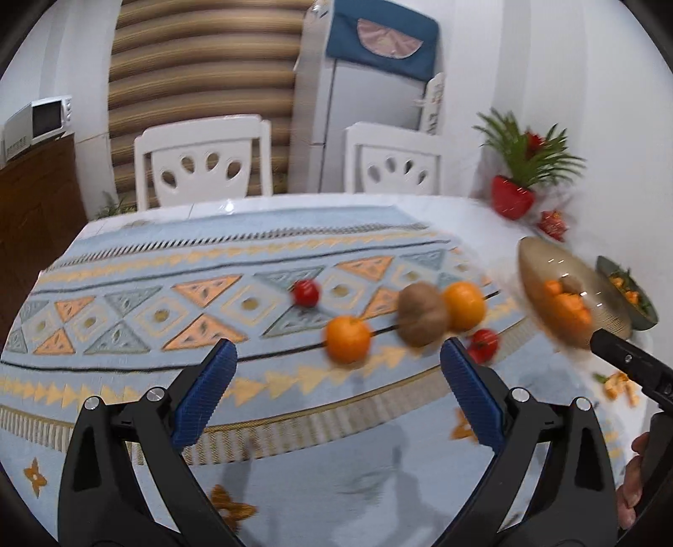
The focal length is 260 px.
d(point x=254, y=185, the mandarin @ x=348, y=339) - 171.3 cm.
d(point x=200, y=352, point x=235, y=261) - 13.4 cm.
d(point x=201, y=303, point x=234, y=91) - 161.0 cm.
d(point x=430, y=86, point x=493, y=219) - 55.7 cm.
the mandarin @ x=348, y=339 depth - 20.5 cm.
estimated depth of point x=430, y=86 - 74.4 cm.
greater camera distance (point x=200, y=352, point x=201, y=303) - Point x=201, y=303.
